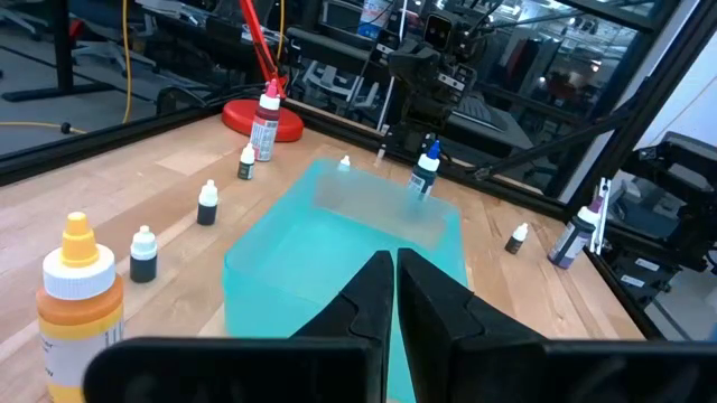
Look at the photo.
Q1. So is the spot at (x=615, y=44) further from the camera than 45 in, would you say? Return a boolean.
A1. True

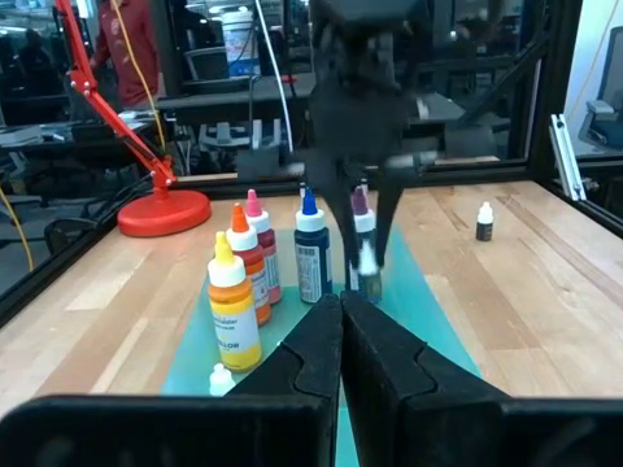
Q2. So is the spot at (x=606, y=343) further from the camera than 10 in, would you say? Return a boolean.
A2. True

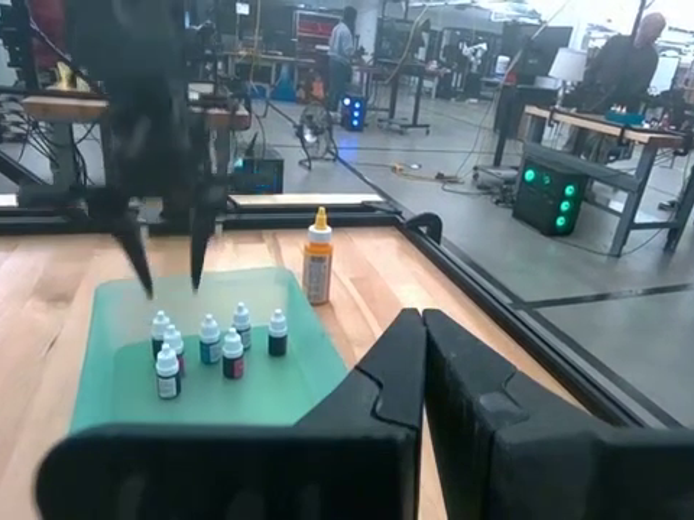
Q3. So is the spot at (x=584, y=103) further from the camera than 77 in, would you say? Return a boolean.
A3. True

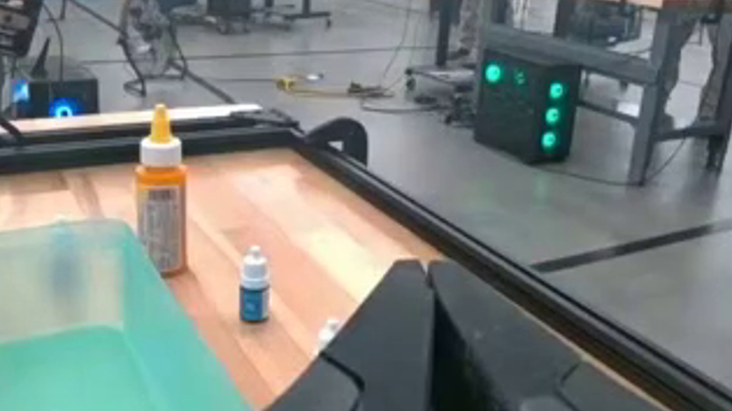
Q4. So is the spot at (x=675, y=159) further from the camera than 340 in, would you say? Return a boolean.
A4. False

